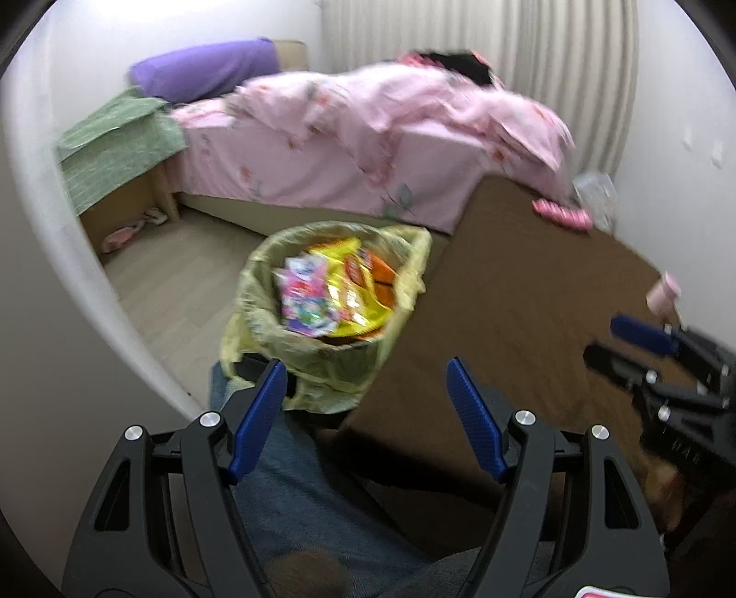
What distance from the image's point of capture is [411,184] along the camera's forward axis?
68.6 centimetres

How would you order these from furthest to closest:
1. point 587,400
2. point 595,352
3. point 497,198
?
point 497,198 > point 587,400 > point 595,352

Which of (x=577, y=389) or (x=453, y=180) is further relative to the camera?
(x=453, y=180)

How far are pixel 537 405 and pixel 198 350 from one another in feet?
3.146

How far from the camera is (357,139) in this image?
0.600 meters

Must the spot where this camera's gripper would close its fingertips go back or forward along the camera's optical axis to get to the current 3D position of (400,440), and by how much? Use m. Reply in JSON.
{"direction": "forward", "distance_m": 0.047}

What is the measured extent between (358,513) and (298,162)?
0.903m

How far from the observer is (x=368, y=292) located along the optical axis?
0.328 m

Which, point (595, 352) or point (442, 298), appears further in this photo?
point (442, 298)

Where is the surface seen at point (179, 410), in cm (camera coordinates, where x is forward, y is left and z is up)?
(19.6, 16.4, -10.4)

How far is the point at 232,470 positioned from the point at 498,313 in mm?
269

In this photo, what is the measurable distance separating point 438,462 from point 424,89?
777 mm

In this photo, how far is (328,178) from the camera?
2.645ft

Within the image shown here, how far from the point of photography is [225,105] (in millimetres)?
884

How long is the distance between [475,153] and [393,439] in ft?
2.001

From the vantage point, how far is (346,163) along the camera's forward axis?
0.743m

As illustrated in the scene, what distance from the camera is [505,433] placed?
0.068 meters

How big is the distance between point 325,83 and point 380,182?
12.29 inches

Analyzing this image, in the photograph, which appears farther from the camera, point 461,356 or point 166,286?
point 166,286

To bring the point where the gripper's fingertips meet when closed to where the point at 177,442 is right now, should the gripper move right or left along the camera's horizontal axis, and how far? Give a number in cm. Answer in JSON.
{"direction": "left", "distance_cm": 5.9}

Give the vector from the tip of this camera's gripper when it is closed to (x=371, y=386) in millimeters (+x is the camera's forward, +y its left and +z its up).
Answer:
(76, -6, -36)

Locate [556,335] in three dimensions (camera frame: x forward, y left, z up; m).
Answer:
(0.250, -0.205, -0.045)

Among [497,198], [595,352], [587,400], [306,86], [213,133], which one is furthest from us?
[213,133]

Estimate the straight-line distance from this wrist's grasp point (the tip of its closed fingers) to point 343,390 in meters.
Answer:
0.142

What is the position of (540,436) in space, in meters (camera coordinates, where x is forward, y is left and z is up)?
(0.063, -0.051, -0.042)

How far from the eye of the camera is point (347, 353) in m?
0.248

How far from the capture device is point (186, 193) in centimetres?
133.2
